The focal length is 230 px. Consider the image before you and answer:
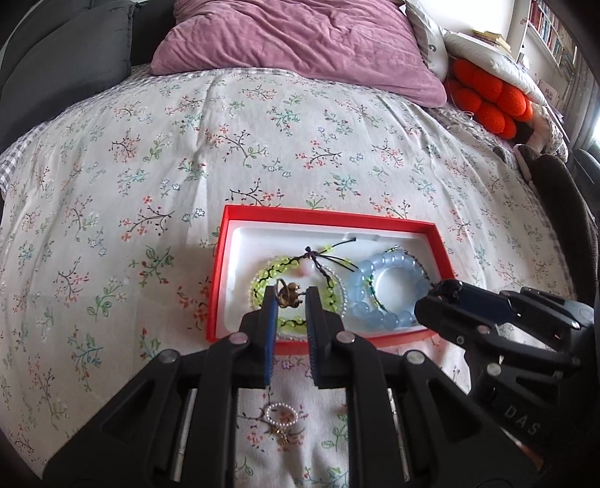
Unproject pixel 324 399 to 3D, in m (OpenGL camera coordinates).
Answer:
(0.025, -0.118, -0.136)

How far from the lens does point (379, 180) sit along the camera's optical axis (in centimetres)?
27.3

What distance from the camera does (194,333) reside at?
0.15 metres

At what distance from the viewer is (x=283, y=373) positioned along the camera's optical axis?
0.14m

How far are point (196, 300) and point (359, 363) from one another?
139 millimetres

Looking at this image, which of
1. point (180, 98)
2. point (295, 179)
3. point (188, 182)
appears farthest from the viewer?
point (180, 98)

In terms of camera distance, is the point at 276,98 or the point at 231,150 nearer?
the point at 231,150

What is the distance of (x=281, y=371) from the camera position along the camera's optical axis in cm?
14.5

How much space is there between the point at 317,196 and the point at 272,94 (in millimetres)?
197

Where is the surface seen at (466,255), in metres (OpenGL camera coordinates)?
(0.223, -0.024, -0.229)

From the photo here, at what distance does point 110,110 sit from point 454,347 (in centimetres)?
58.7

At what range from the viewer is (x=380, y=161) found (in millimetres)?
296

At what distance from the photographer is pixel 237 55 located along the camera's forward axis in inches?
15.27

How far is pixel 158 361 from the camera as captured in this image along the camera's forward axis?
0.06 meters

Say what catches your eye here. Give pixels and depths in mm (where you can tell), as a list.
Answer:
- pearl ring (281,417)
- small gold ring (286,293)
- green bracelet (262,280)
- flowered bed (262,150): 261 mm
- red box (219,285): 135 mm

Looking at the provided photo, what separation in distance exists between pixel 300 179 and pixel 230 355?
0.21m

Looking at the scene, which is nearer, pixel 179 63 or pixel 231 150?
pixel 231 150

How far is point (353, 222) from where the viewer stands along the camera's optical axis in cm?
17.4
